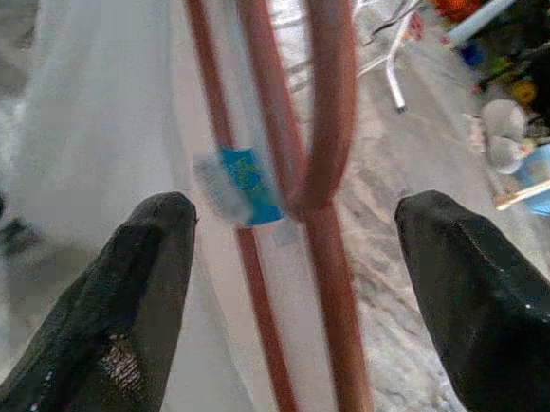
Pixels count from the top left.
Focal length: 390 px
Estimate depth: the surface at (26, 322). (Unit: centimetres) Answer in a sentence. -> The camera is separated from the surface at (26, 322) by 69.4 centimetres.
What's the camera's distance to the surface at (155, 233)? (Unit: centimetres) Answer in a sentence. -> The estimated depth of the surface at (155, 233) from the camera is 7.4 centimetres.
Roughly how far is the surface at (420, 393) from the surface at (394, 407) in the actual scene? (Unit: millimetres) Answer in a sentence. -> The surface at (420, 393) and the surface at (394, 407) are 105 millimetres apart.
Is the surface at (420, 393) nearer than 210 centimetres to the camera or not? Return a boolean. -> true
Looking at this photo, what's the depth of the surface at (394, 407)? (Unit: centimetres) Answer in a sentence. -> Seen from the camera, the surface at (394, 407) lies at a depth of 100.3 centimetres.
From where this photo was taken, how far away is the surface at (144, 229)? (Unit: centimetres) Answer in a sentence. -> In this image, the depth of the surface at (144, 229) is roughly 7.4 centimetres.
